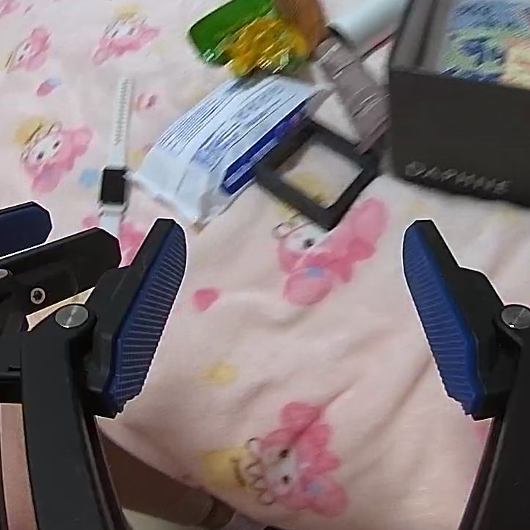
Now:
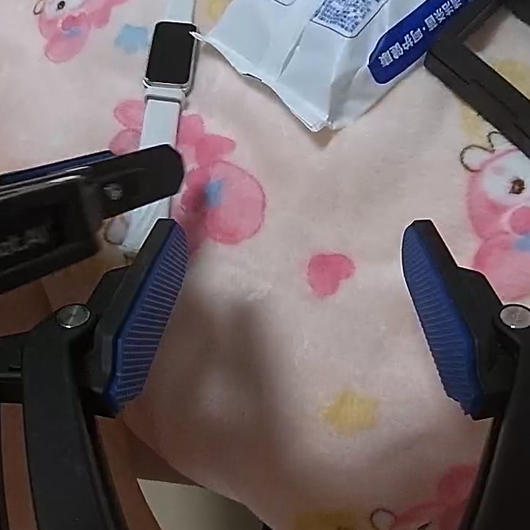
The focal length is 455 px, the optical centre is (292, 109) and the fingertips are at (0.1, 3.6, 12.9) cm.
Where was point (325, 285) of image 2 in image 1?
[203, 305]
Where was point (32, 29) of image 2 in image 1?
[21, 171]
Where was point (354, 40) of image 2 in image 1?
[212, 172]
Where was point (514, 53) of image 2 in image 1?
[312, 166]
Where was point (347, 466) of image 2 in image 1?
[223, 409]
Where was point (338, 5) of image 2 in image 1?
[204, 152]
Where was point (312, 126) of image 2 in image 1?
[192, 222]
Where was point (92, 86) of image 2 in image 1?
[67, 208]
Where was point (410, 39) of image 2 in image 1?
[243, 168]
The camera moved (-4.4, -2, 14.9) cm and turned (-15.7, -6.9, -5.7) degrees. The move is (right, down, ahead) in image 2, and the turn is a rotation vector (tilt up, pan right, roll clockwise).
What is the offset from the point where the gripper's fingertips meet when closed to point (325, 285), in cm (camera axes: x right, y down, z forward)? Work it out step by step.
Match in image 1: (203, 305)
Lens distortion: too large to triangulate
Depth ~ 15.9 cm
Right of the camera ~ 1.2 cm
Down from the camera ~ 6.5 cm
Offset = (right, down, depth) - fingertips = (1.2, 6.5, 15.9) - (0.1, 3.6, 12.9) = (1.1, 2.9, 3.0) cm
Is that point where the fingertips would close? no
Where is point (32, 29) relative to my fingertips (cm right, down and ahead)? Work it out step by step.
Match in image 1: (21, 171)
Lens distortion: too large to triangulate
Depth ~ 25.3 cm
Right of the camera ~ -16.6 cm
Down from the camera ~ -5.2 cm
Offset = (right, down, depth) - fingertips = (-16.6, -5.2, 25.3) - (0.1, 3.6, 12.9) = (-16.7, -8.8, 12.4) cm
Is that point where the fingertips would close? no
